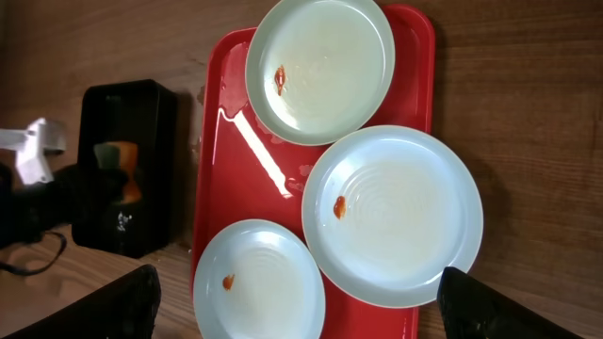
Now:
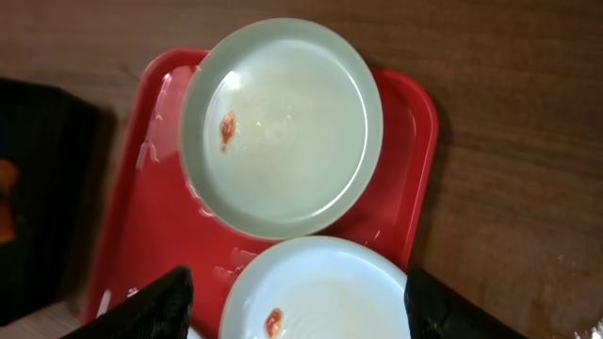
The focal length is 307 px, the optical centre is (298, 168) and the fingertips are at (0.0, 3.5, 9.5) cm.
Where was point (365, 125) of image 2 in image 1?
[382, 48]
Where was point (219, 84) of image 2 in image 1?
[269, 46]
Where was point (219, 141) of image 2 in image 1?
[275, 88]
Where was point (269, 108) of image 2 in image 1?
[308, 55]
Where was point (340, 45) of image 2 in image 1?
out of view
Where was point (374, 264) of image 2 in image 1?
[409, 140]
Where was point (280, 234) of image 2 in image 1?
[333, 138]
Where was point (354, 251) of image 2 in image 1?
[392, 134]
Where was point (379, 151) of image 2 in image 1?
[393, 64]
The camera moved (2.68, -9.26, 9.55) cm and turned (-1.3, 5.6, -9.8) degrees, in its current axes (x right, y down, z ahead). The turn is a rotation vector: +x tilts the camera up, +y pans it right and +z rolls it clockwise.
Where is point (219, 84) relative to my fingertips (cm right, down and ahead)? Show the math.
In image 1: (269, 46)
Lens distortion: small
With the camera's turn undone = (269, 46) rotated by (1.3, -5.6, 9.8) degrees = (260, 31)
Shift in y = 31 − 84 = -53 px
Pixels from centre = 31 − 168 = -137 px
Depth = (focal length × move down − pixels from centre × move ahead) / shift = (307 × (-9.26) − (-137) × 9.55) / (-53) = (-2842.82 − (-1308.35)) / (-53) = -1534.47 / (-53) = 29.0 cm
Right of the camera = (x − centre x) × depth / focal length = (219 − 298) × 29.0 / 307 = -7.5 cm
Down from the camera = (y − centre y) × depth / focal length = (84 − 168) × 29.0 / 307 = -7.9 cm
From the fingertips = (right, down, depth) − fingertips = (-7.5, -7.9, 29.0) − (0.0, 3.5, 9.5) = (-7.5, -11.4, 19.5) cm
Between the fingers? no
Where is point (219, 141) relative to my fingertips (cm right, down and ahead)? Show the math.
In image 1: (275, 88)
Lens distortion: small
With the camera's turn undone = (275, 88) rotated by (1.3, -5.6, 9.8) degrees = (259, 74)
Shift in y = 74 − 141 = -67 px
Pixels from centre = 74 − 168 = -94 px
Depth = (focal length × move down − pixels from centre × move ahead) / shift = (307 × (-9.26) − (-94) × 9.55) / (-67) = (-2842.82 − (-897.7)) / (-67) = -1945.12 / (-67) = 29.0 cm
Right of the camera = (x − centre x) × depth / focal length = (219 − 298) × 29.0 / 307 = -7.5 cm
Down from the camera = (y − centre y) × depth / focal length = (141 − 168) × 29.0 / 307 = -2.6 cm
From the fingertips = (right, down, depth) − fingertips = (-7.5, -2.6, 29.0) − (0.0, 3.5, 9.5) = (-7.5, -6.1, 19.5) cm
Between the fingers? no
